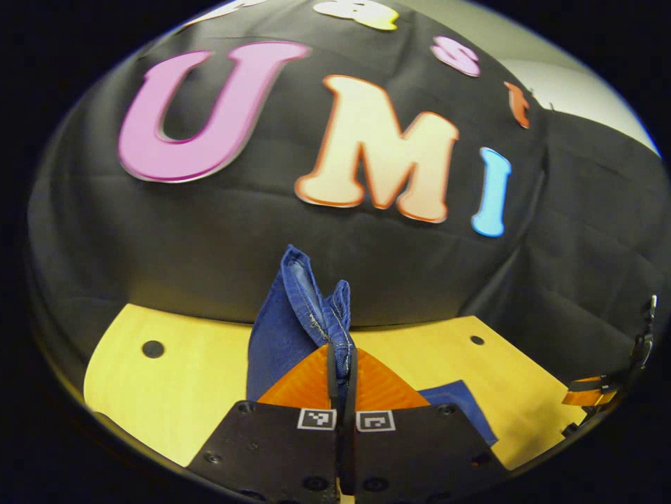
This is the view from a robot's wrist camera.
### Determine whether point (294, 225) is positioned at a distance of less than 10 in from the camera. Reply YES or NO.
NO

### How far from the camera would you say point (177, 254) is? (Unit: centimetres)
approximately 32.1 cm

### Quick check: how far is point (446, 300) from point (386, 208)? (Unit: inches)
approximately 13.5 in

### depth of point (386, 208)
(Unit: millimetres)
approximately 366 mm

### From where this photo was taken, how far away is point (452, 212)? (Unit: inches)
approximately 16.1 in

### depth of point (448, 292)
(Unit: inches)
approximately 19.9 in

